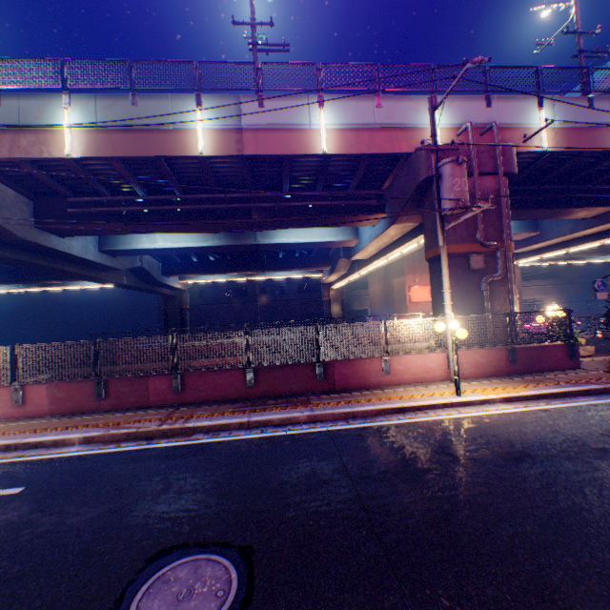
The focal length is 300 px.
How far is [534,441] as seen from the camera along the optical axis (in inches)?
240

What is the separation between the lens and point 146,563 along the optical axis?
3.59 m

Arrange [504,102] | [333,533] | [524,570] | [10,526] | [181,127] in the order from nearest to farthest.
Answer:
[524,570] < [333,533] < [10,526] < [181,127] < [504,102]

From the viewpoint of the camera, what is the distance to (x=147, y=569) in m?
3.50

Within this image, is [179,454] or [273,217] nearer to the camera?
[179,454]

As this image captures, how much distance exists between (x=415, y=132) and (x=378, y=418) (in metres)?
12.1

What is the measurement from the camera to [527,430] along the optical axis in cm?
666

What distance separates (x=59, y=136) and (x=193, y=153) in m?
5.11

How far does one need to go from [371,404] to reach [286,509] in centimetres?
462

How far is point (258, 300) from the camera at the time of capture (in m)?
53.2

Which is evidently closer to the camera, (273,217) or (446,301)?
(446,301)

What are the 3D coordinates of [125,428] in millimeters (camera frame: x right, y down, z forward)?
(-4620, 3174, 7844)

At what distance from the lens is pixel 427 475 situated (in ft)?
16.8

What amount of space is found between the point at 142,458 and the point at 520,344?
471 inches

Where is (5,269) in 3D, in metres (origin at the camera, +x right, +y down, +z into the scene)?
(-29.52, -3.52, 30.03)

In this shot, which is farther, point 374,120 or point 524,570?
point 374,120

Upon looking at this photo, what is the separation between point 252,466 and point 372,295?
36242mm

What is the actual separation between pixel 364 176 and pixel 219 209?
24.9 ft

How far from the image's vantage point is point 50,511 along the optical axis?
477 cm

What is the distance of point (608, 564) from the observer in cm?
318

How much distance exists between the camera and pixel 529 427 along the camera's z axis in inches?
268

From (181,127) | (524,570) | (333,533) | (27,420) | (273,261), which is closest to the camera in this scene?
(524,570)

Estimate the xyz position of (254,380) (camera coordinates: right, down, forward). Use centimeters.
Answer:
(-166, 246, 991)
